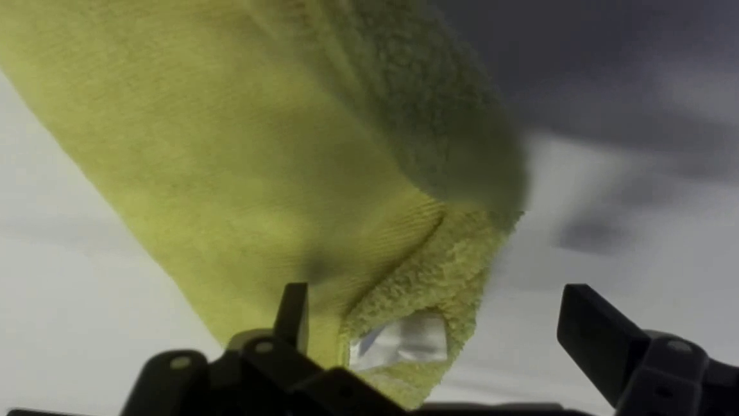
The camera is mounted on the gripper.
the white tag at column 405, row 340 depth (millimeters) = 173
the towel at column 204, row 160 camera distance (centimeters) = 15.5
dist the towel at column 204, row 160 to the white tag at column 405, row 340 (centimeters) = 9.5
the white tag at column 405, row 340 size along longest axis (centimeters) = 3.5
